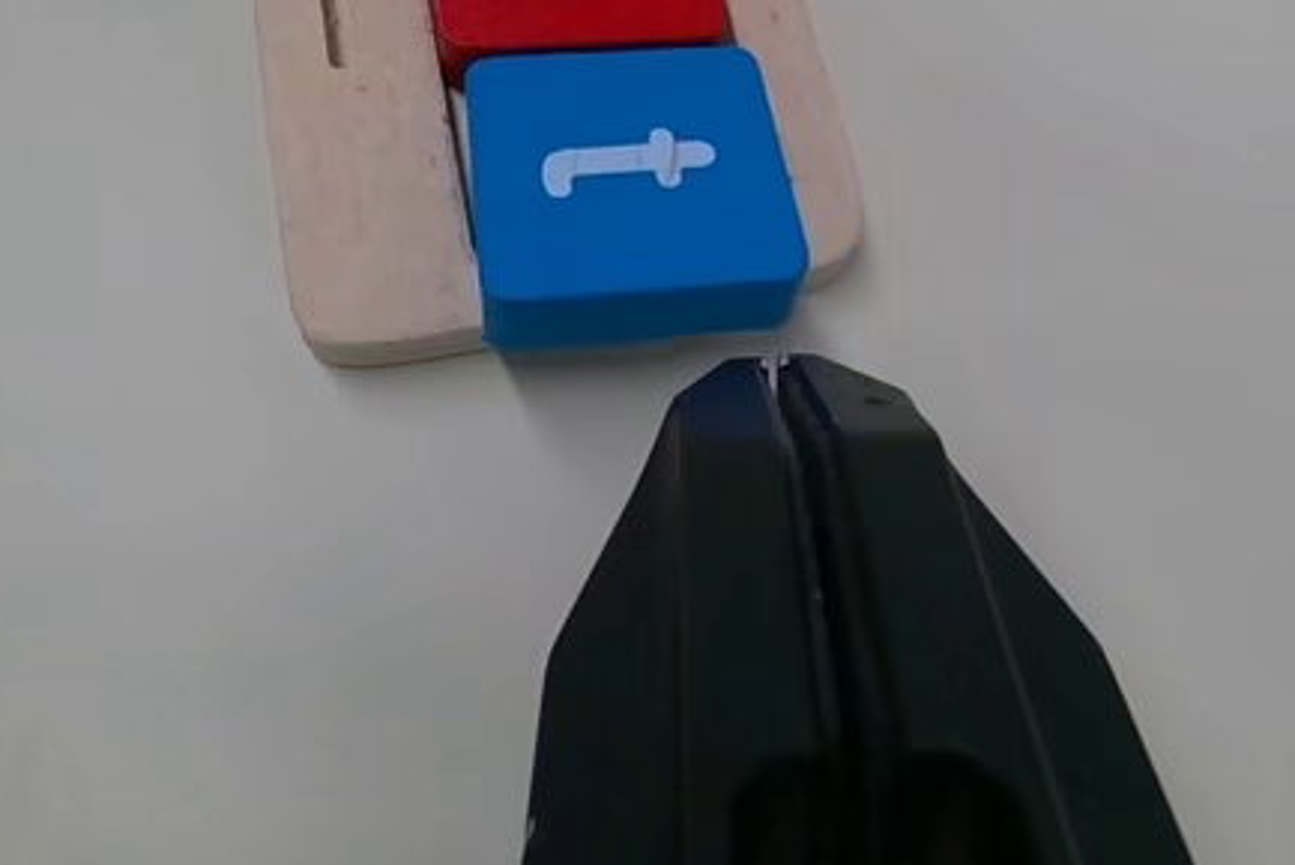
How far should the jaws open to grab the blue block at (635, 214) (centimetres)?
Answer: I'd estimate 3.3 cm.
